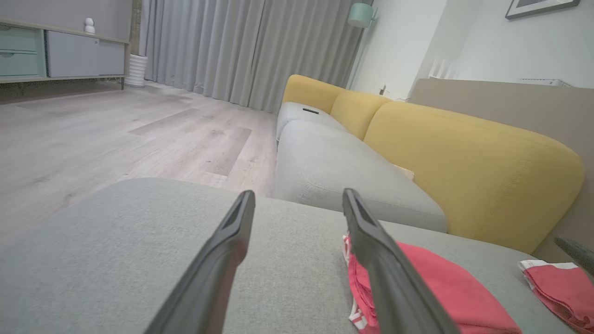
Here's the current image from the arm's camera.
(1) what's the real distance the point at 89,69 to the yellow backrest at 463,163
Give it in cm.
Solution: The vector from the point at 89,69 to the yellow backrest at 463,163 has a length of 276.8 centimetres.
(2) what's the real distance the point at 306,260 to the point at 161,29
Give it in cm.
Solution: The vector from the point at 306,260 to the point at 161,29 has a length of 408.3 centimetres.
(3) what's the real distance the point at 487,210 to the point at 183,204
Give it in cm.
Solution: The vector from the point at 487,210 to the point at 183,204 has a length of 86.5 centimetres.
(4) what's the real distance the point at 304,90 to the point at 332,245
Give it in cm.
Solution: The vector from the point at 304,90 to the point at 332,245 has a length of 269.4 centimetres.
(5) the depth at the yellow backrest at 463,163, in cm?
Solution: From where the picture was taken, the yellow backrest at 463,163 is about 81.4 centimetres away.
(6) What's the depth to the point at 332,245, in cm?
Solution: The point at 332,245 appears at a camera distance of 36.0 centimetres.
